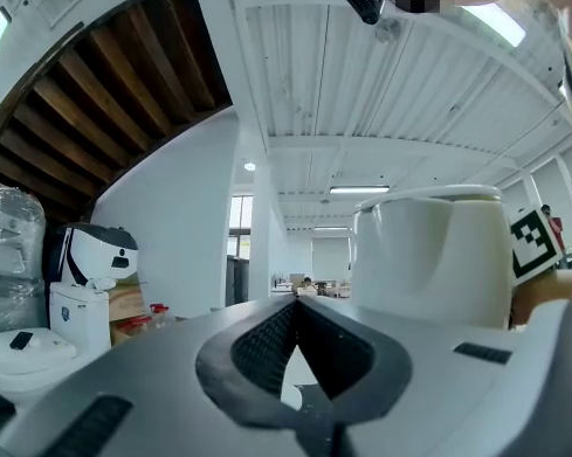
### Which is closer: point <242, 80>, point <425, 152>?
point <242, 80>

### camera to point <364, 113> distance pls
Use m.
1.84 m

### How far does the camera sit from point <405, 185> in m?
3.66 m

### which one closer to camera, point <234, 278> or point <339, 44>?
point <339, 44>

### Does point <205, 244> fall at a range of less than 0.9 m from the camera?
no

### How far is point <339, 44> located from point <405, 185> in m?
3.62 m

